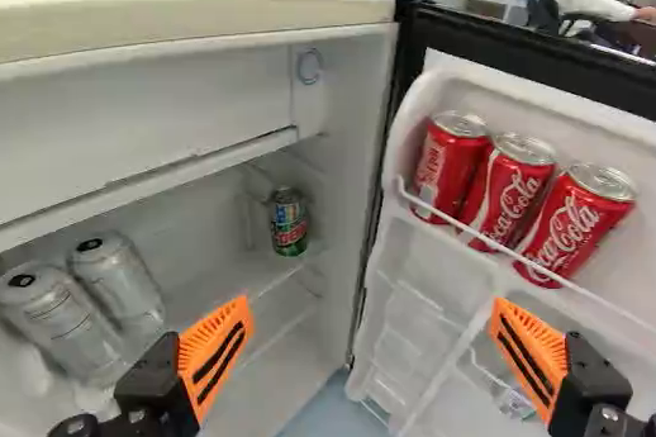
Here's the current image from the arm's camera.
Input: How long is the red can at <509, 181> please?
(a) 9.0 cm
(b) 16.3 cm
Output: a
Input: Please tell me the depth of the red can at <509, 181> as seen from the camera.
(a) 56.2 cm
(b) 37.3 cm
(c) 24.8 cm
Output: c
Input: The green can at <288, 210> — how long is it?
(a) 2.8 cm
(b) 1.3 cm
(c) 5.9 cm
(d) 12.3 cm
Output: d
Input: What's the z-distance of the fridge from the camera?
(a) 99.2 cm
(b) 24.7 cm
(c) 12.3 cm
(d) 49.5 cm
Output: b
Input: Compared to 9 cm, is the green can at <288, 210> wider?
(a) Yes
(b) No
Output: b
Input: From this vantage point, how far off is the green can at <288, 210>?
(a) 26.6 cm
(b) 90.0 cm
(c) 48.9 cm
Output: c
